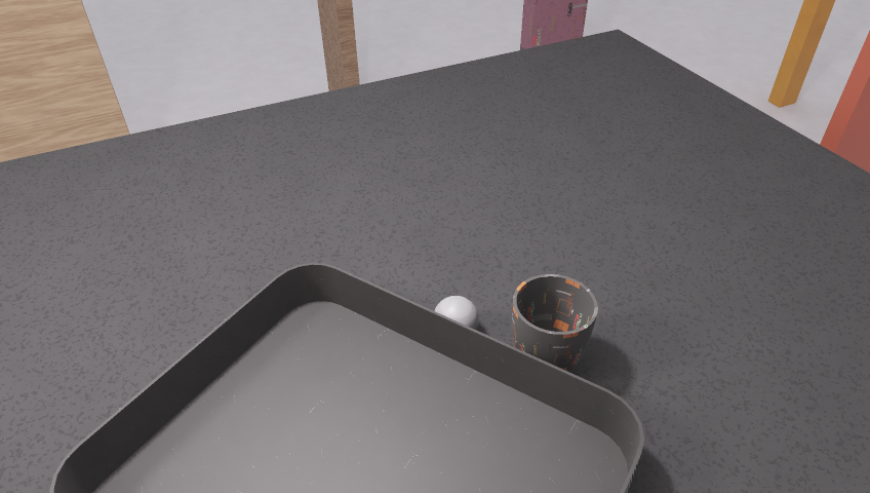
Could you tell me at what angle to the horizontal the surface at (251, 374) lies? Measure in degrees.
0

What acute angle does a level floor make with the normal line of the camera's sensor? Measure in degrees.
41

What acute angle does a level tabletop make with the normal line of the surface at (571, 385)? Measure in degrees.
0

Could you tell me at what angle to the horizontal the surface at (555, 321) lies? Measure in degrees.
80

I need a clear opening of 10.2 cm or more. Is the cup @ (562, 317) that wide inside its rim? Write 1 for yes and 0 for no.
0

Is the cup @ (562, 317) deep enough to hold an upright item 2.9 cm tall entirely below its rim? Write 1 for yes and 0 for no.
1

